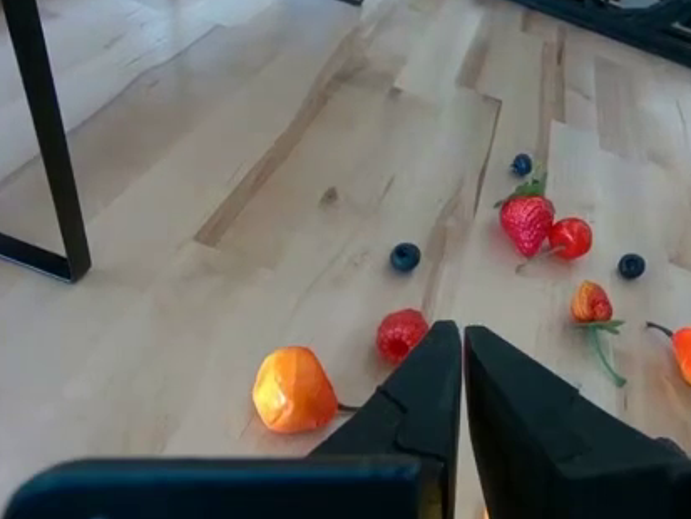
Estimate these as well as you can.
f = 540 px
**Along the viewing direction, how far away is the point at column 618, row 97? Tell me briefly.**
Somewhere near 0.478 meters.

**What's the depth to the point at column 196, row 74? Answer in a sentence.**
It's about 0.383 meters away.

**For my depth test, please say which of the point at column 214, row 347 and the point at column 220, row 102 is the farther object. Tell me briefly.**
Probably the point at column 220, row 102.

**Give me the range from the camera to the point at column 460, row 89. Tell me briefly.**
0.437 meters, roughly.

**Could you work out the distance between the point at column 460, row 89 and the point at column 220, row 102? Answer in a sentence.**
My estimate is 0.194 meters.

